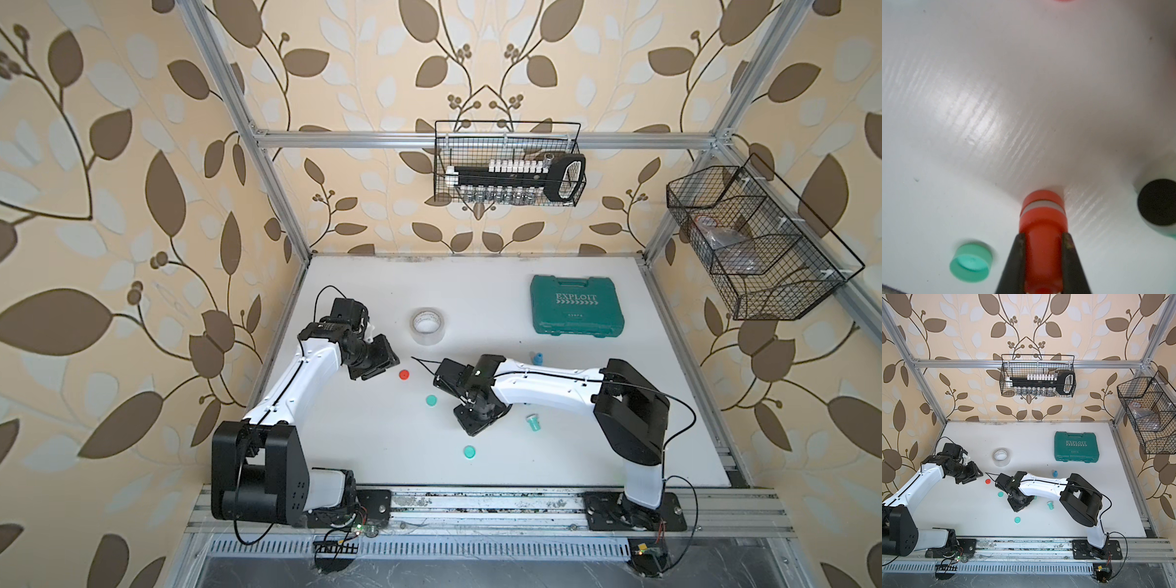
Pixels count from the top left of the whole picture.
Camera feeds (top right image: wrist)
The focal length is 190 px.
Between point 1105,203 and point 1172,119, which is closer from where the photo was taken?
point 1172,119

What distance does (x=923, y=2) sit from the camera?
7.7 cm

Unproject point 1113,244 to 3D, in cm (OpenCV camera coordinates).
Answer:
(5.8, 6.2, 12.7)

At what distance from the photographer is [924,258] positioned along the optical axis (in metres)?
0.138

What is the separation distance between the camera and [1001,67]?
0.085 metres

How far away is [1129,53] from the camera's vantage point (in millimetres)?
79

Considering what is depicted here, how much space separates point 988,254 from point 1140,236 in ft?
0.336

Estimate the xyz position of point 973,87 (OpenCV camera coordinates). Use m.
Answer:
(-0.026, -0.026, 0.089)

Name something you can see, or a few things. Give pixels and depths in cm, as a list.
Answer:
- loose green cap (970, 261): 13.5 cm
- red cap (1042, 198): 10.6 cm
- uncapped green stamp (1169, 208): 8.7 cm
- white table (915, 106): 9.5 cm

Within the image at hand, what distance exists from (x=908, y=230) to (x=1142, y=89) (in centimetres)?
15.7

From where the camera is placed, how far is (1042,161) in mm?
103

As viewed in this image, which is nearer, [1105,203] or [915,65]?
[915,65]

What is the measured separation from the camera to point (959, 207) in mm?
119

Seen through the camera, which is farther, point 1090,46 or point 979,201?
point 979,201

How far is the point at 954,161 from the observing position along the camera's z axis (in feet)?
0.347

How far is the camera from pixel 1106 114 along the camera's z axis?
0.299 ft

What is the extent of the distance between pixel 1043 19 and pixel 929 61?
53mm
